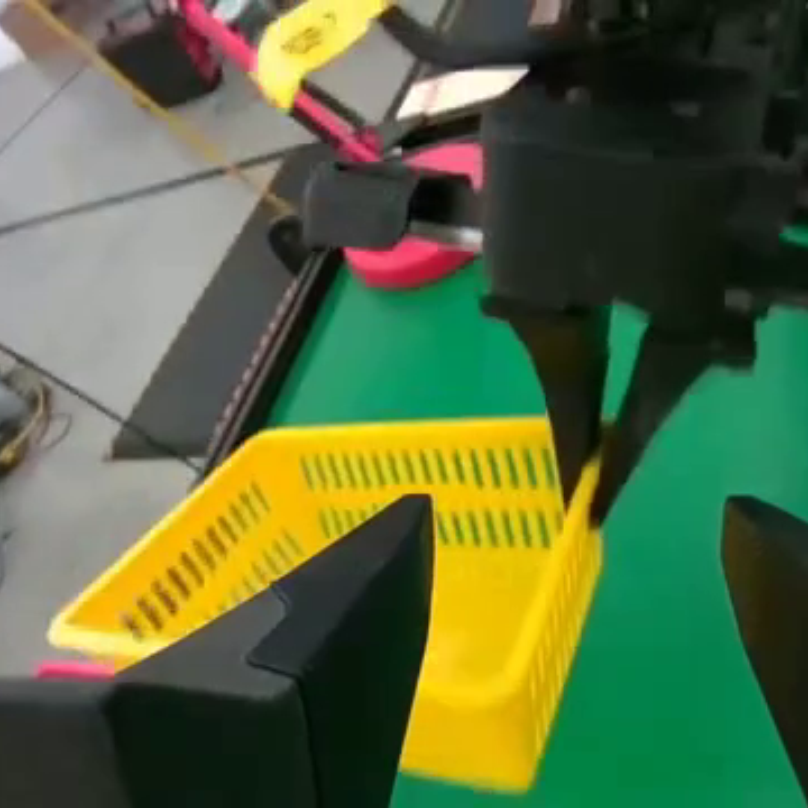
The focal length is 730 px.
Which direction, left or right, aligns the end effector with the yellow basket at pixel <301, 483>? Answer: Left, no doubt.
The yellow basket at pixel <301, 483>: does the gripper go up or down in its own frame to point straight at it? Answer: The gripper should go down.
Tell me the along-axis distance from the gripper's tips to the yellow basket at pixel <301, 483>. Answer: 17.6 cm along the approach axis.
